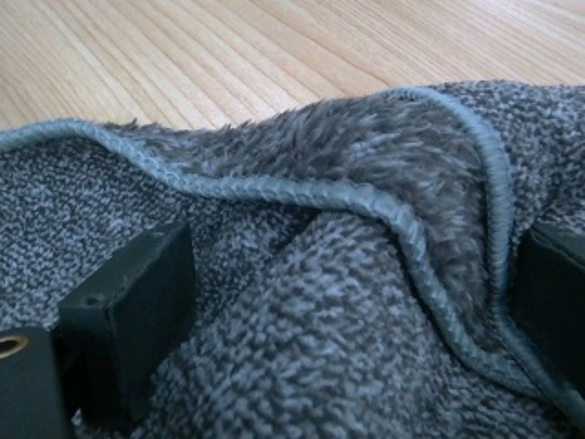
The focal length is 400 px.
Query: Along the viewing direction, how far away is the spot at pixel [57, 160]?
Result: around 0.111m
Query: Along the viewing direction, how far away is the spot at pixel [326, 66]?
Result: around 0.146m
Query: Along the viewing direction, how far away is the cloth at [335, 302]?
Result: around 0.064m
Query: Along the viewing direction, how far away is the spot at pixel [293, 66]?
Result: around 0.147m
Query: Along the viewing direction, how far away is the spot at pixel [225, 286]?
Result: around 0.093m
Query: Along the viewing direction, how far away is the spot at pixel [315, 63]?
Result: around 0.147m
